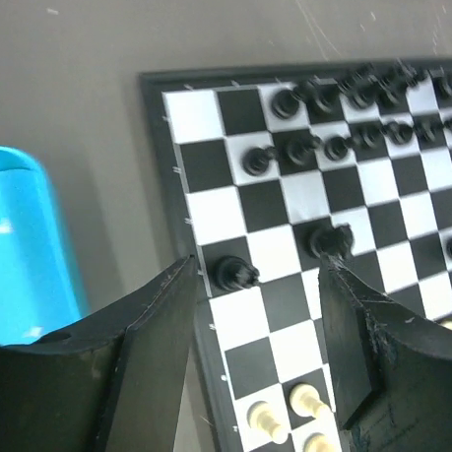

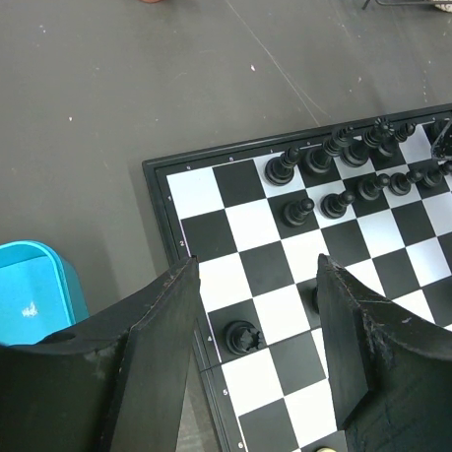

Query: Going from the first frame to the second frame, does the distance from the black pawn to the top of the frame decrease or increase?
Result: decrease
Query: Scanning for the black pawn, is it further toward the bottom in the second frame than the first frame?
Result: no
